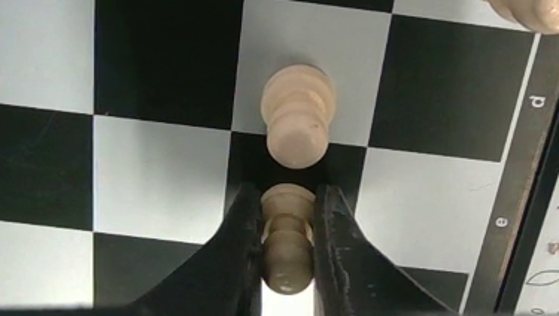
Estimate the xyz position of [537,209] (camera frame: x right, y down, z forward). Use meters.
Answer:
(0.062, 0.012, 0.155)

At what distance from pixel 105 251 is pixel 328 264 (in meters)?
0.08

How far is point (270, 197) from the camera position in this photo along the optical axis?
0.488 feet

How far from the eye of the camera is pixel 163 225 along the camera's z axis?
6.26 inches

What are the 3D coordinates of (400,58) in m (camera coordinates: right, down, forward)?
(0.026, -0.022, 0.139)

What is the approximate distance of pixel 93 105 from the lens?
14.5 centimetres

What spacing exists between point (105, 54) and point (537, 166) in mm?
102

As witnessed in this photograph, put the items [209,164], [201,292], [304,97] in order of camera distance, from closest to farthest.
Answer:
[201,292], [304,97], [209,164]

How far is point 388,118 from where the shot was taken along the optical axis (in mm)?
145

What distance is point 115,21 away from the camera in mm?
137

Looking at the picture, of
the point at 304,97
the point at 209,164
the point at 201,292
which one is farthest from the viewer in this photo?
the point at 209,164

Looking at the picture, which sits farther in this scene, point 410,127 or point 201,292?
point 410,127

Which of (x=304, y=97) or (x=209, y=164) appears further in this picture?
(x=209, y=164)

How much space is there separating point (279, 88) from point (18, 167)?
0.217ft

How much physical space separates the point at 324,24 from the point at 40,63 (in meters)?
0.06

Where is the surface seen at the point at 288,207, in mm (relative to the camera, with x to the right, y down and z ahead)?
(2, 11, 144)

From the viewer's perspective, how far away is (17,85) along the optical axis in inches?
5.66

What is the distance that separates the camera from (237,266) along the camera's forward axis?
0.10 meters

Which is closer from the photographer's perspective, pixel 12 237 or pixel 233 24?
pixel 233 24

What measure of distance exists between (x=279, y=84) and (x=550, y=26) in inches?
2.30

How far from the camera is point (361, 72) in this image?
14.1cm

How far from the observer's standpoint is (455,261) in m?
0.16

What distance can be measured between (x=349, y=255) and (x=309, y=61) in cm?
5.4
